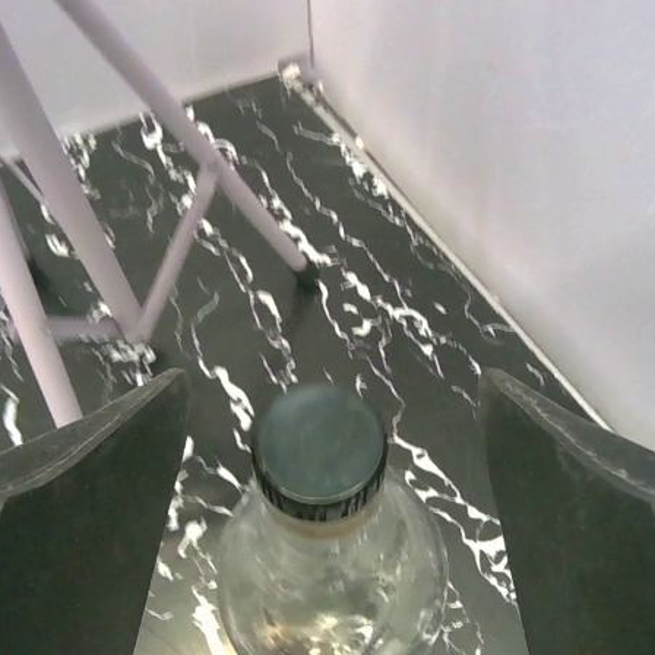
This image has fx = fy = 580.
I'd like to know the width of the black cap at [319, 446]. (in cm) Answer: Approximately 2.7 cm.
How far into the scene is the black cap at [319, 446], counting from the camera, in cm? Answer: Maybe 11.5 cm.
